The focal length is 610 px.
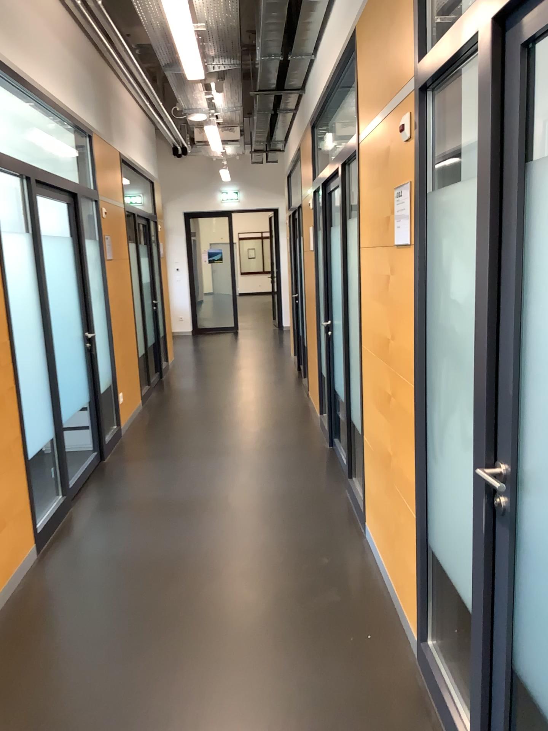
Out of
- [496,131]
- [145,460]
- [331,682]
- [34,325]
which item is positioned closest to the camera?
[496,131]

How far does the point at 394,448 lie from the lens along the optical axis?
2.57 m

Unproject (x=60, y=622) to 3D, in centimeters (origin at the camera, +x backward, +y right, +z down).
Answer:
(-266, -93, 116)

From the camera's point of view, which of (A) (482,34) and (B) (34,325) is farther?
(B) (34,325)

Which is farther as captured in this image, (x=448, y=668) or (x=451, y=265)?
(x=448, y=668)

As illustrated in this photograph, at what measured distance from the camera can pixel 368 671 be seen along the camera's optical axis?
227cm

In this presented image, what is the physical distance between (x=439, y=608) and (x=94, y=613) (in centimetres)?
154

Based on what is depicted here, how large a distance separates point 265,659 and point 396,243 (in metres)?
1.69

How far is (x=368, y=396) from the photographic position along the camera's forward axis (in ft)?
10.1

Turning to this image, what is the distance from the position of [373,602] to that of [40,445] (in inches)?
76.2

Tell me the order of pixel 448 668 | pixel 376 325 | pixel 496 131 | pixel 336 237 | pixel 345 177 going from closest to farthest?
pixel 496 131 → pixel 448 668 → pixel 376 325 → pixel 345 177 → pixel 336 237

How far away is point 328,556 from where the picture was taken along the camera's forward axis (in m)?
3.13

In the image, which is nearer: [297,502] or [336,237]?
[297,502]

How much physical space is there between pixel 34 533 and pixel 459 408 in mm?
2488

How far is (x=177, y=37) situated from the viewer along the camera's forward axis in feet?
12.6

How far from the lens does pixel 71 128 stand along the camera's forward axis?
4.35 m

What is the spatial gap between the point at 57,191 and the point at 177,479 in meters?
2.13

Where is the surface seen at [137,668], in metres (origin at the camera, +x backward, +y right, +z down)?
(-2.35, -0.52, 1.20)

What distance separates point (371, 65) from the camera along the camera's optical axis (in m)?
2.54

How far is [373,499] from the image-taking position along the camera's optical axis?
3.09 meters

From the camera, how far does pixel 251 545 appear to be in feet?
10.8

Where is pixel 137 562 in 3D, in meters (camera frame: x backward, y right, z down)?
(-3.16, -0.71, 1.06)

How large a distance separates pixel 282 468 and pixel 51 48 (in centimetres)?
325
